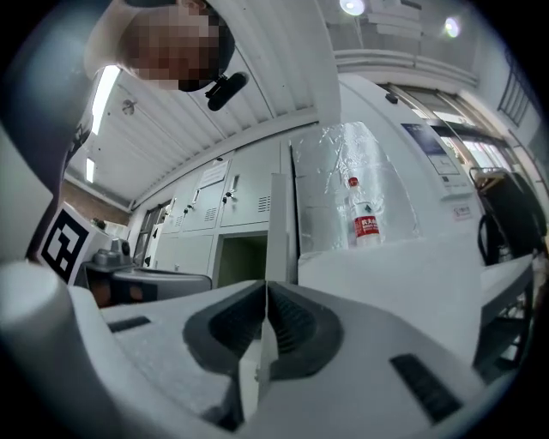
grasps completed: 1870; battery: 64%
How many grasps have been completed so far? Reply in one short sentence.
So far, 1870 grasps have been completed.
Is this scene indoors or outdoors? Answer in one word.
Indoors
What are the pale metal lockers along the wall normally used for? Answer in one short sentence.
They are normally used for storing belongings securely.
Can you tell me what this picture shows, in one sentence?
A wide fisheye view past a gripper's jaws shows a room with pale lockers, a clear bottle with a red label on a white surface, and a person with a blurred face leaning in at the top.
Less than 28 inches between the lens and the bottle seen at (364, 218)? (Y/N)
Y
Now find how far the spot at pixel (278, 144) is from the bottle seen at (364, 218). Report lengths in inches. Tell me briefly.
Looks like 19.5 inches.
